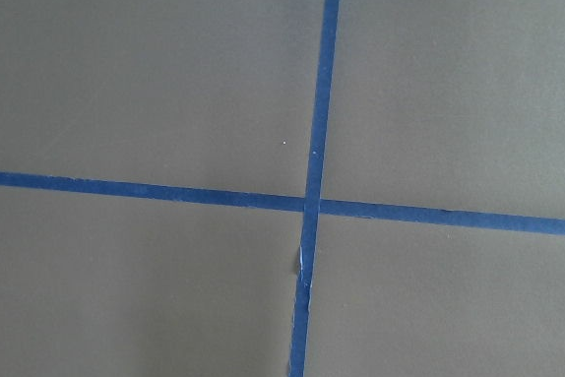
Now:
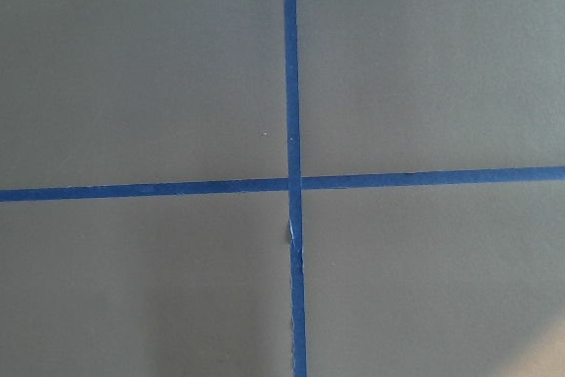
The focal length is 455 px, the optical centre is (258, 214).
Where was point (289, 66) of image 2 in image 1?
[322, 67]
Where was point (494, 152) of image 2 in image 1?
[550, 198]
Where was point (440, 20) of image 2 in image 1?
[506, 35]
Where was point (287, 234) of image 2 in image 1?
[296, 263]
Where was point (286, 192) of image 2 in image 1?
[301, 214]
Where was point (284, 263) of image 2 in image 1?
[288, 296]
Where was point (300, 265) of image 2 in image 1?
[306, 301]
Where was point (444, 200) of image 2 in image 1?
[484, 247]
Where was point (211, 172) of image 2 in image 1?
[216, 180]
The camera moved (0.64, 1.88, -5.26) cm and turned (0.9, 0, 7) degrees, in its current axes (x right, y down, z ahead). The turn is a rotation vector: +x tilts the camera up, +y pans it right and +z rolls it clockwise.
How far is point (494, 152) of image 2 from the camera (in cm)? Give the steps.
In image 1: (550, 198)
Lens distortion: small
Without the rotation = (550, 198) rotated by (-0.9, 0, -7) degrees = (546, 170)
Disparity in x = 546 - 494 = 52 px
Pixels from centre = 546 - 258 = 288 px
Depth = (focal length × move right - pixels from centre × move ahead) / disparity = (455 × 0.64 - 288 × (-5.26)) / 52 = (291.2 - (-1514.88)) / 52 = 1806.08 / 52 = 34.7 cm
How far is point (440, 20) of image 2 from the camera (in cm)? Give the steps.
In image 1: (506, 35)
Lens distortion: small
Without the rotation = (506, 35) rotated by (-0.9, 0, -7) degrees = (481, 15)
Disparity in x = 481 - 440 = 41 px
Pixels from centre = 481 - 258 = 223 px
Depth = (focal length × move right - pixels from centre × move ahead) / disparity = (455 × 0.64 - 223 × (-5.26)) / 41 = (291.2 - (-1172.98)) / 41 = 1464.18 / 41 = 35.7 cm
